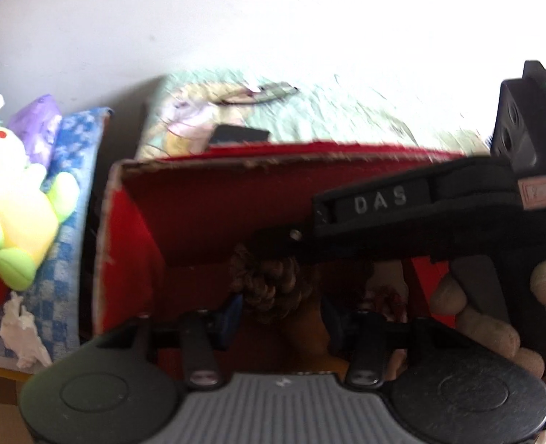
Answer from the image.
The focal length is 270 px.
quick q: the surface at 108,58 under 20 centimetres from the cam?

no

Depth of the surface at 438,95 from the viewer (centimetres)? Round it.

52 centimetres

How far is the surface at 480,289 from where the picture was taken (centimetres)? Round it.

10 centimetres

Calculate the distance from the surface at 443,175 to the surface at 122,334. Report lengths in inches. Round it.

5 inches

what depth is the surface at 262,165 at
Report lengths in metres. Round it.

0.14 metres

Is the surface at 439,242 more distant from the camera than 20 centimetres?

no

